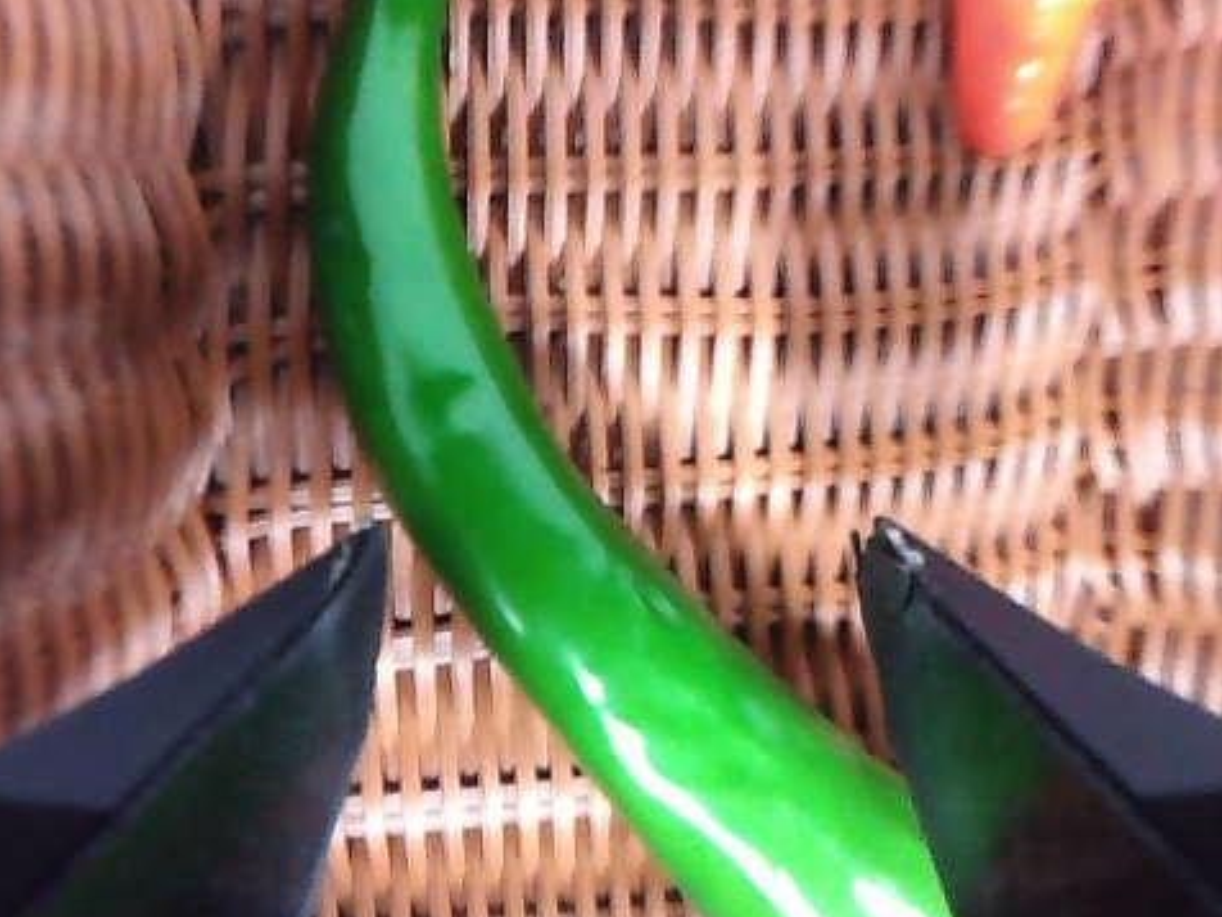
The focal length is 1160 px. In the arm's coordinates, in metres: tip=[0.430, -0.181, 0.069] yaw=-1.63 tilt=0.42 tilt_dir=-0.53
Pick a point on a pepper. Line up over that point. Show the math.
Pepper: at (496, 502)
Spot straight below the gripper: (613, 579)
Error right in the picture: about -0.014 m
Error up in the picture: about 0.009 m
Picture right, in the arm's axes = (cos(yaw), sin(yaw)) = (cos(-1.63), sin(-1.63)) = (-0.059, -0.998)
Picture up, in the arm's axes = (-sin(yaw), cos(yaw)) = (0.998, -0.059)
Move = error right * picture right + error up * picture up = -0.014 * (-0.059, -0.998) + 0.009 * (0.998, -0.059) = (0.010, 0.013) m
Target = tip + move = (0.430, -0.181) + (0.010, 0.013) = (0.440, -0.168) m
Distance to move = sqrt(0.010^2 + 0.013^2) = 0.016 m
Lined up to begin with (within 0.02 m)? 0.016 < 0.02, so yes
